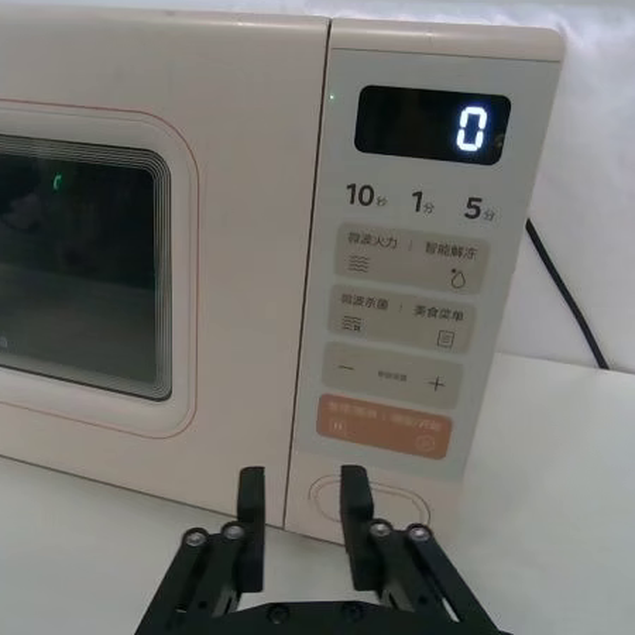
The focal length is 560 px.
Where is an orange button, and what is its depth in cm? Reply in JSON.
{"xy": [384, 428], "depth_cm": 24.9}
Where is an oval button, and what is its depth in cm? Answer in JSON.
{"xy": [395, 505], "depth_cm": 26.3}
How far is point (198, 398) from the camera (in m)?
0.272
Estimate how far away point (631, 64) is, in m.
0.418
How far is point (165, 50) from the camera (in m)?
0.216
